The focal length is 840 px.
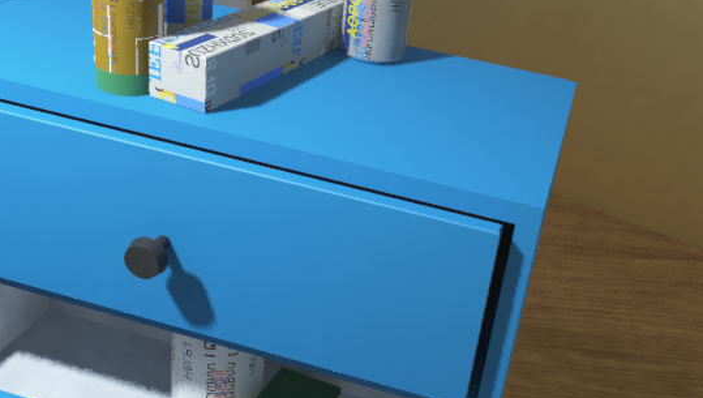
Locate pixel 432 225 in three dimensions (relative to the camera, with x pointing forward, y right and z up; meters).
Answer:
(0.497, 0.048, -0.015)

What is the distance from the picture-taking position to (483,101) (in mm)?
622

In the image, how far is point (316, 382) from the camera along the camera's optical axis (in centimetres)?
74.6

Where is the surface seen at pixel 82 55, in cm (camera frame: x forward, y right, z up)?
(61.7, -19.1, 10.3)

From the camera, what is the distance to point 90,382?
29.91 inches

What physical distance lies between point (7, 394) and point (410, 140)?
0.990ft

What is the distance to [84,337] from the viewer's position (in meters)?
0.812

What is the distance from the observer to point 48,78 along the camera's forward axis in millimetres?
573

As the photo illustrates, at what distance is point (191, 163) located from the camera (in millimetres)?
533

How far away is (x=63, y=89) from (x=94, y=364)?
31.4 centimetres

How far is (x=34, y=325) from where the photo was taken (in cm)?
82.1

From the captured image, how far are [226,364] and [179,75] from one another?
0.847 ft

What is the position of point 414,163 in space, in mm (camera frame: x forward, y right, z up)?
(517, 39, 22)

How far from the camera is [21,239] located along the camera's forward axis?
0.606 m

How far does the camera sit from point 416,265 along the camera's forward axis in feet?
1.681
